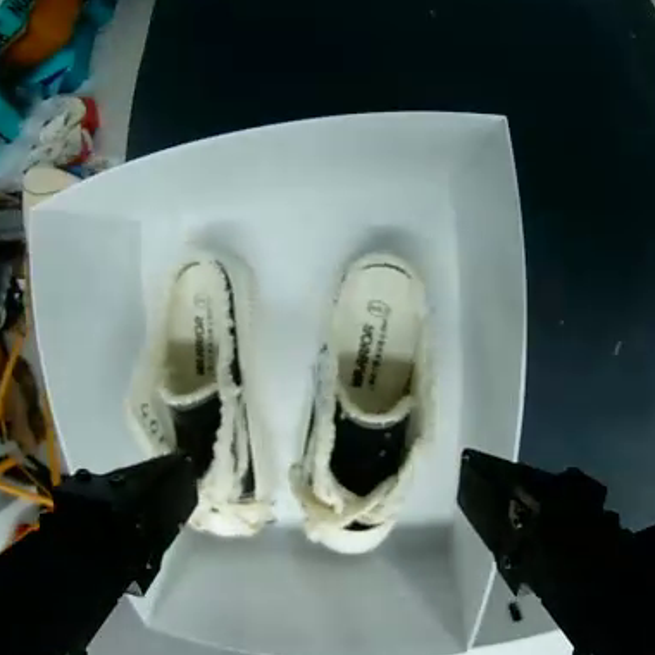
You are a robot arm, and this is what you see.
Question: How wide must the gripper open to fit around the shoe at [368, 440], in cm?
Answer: 8 cm

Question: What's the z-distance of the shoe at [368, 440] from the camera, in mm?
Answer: 241 mm

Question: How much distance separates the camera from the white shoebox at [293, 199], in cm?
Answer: 29 cm

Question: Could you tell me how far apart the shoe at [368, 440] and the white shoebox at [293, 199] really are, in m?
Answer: 0.20 m

